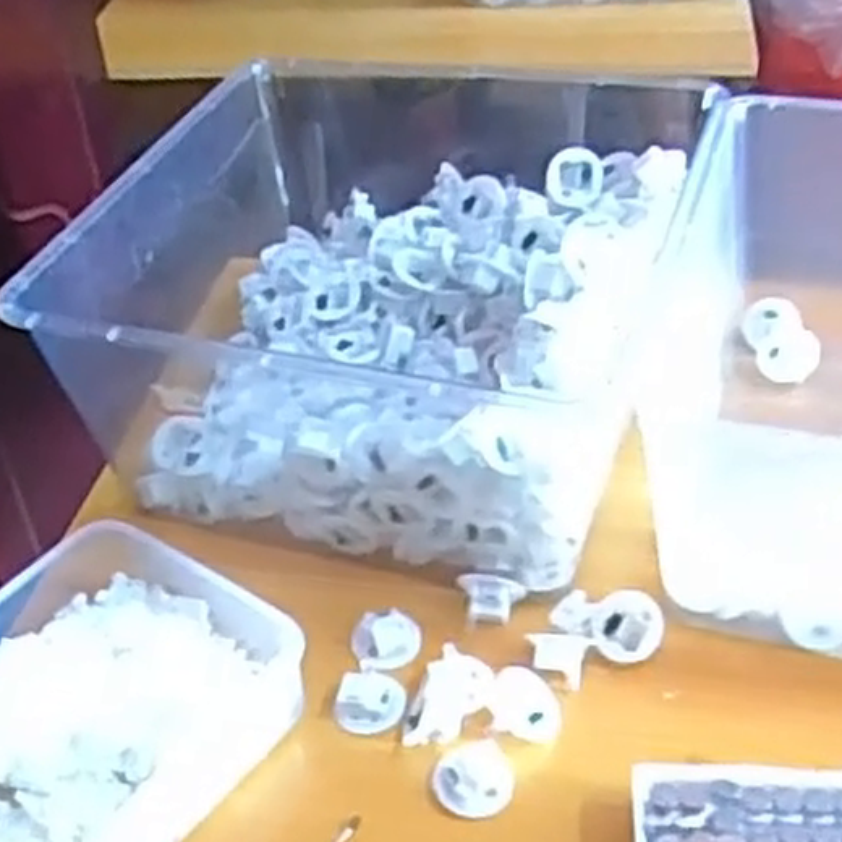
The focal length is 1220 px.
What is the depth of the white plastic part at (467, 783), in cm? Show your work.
Endpoints: (430, 780), (516, 780)
Physical span ≈ 3.8 cm
Span in pixels = 516 - 430 = 86 px
Depth = focal length * physical span / span in pixels = 1220 * 3.8 / 86 = 53.9 cm
